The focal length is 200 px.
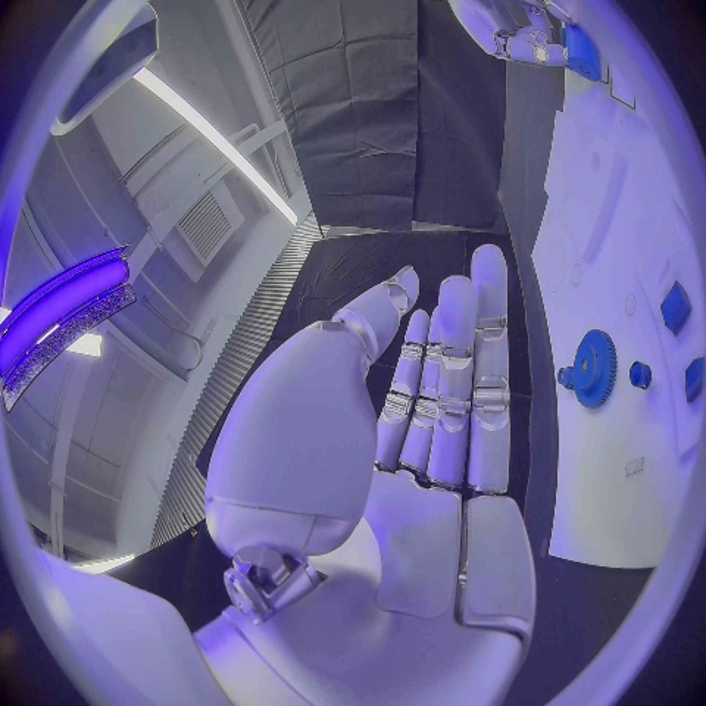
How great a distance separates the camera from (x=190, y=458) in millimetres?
955

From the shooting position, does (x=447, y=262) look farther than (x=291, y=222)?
No

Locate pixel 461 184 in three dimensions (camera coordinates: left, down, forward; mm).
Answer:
(-535, -691, 798)

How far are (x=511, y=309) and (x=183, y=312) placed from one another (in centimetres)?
228.5

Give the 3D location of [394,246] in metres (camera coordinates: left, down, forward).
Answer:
(-0.223, -0.495, 1.073)

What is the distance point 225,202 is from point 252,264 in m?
0.584

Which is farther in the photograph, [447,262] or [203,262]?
[203,262]

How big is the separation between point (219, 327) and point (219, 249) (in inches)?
26.28

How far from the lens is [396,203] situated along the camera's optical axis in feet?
3.284

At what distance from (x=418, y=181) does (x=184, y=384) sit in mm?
1940

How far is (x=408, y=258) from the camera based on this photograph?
3.295 ft

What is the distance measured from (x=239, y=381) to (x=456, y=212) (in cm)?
148.1

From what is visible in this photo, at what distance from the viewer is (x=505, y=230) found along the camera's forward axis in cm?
84.9

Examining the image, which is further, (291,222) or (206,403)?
(291,222)

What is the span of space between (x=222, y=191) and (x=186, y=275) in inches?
27.57

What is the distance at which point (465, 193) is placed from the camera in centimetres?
82.0

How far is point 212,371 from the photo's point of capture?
1.211m

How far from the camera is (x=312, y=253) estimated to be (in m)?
1.302

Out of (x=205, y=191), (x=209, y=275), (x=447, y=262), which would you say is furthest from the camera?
(x=209, y=275)

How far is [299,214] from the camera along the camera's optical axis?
1782 millimetres

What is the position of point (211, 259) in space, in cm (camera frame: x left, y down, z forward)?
(133.8, -69.5, 147.7)

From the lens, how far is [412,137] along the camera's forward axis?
71.4cm

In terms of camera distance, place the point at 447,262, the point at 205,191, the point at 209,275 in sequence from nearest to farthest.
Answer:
the point at 447,262 → the point at 205,191 → the point at 209,275
